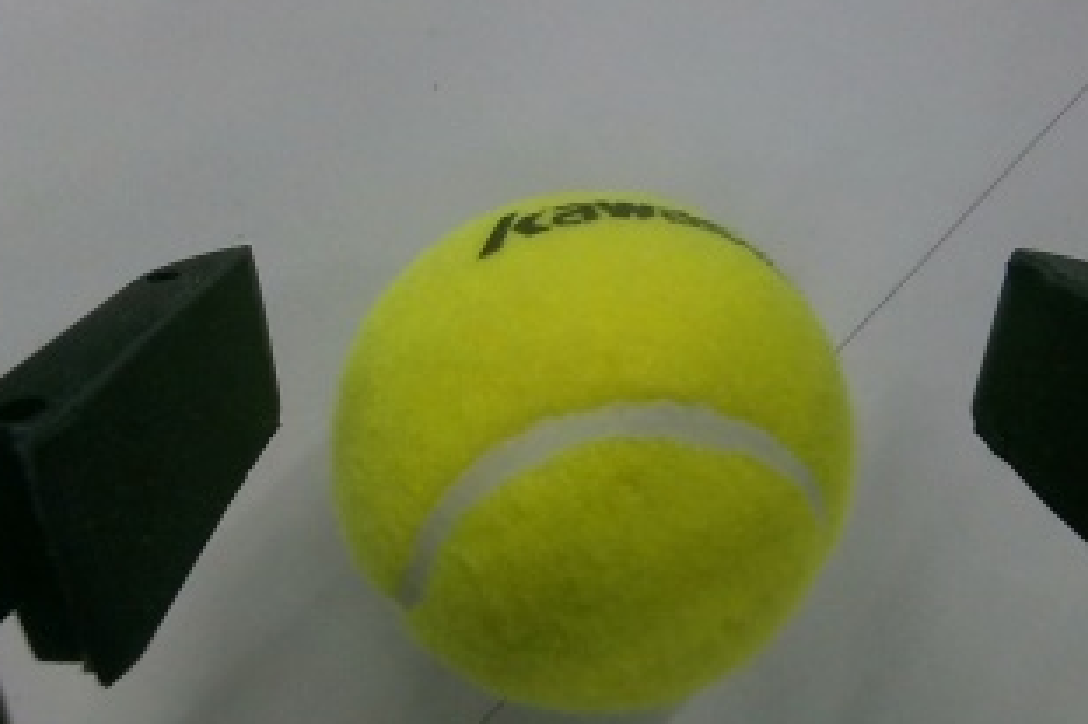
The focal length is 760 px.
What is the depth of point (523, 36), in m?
0.149
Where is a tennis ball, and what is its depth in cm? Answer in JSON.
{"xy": [589, 491], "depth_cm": 7.1}
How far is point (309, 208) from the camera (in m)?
0.135
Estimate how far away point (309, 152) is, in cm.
13.7
